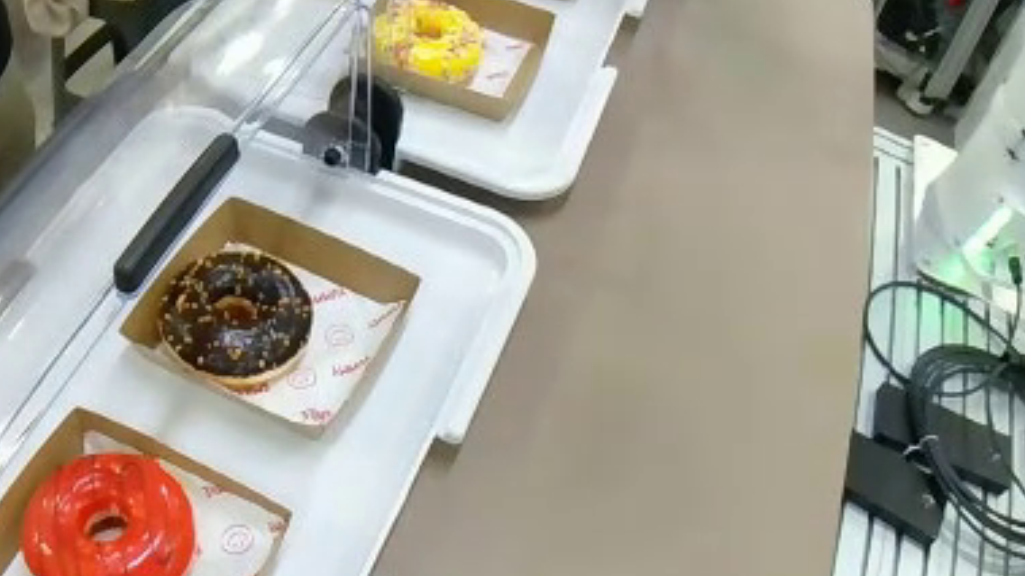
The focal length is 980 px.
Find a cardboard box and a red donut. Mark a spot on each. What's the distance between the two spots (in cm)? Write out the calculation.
Cardboard box: pixel (504, 17), depth ~ 80.1 cm
Red donut: pixel (109, 525), depth ~ 50.5 cm
Offset in the image plane ~ 46.2 cm
Depth offset = 80.1 - 50.5 = 29.6 cm
Distance = sqrt(offset in the image plane**2 + depth offset**2) = sqrt(46.2**2 + 29.6**2) = 54.9 cm
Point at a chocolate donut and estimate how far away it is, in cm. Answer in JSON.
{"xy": [233, 315], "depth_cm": 58.6}
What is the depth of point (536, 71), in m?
0.78
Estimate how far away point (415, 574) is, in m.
0.54
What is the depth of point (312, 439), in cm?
56.5
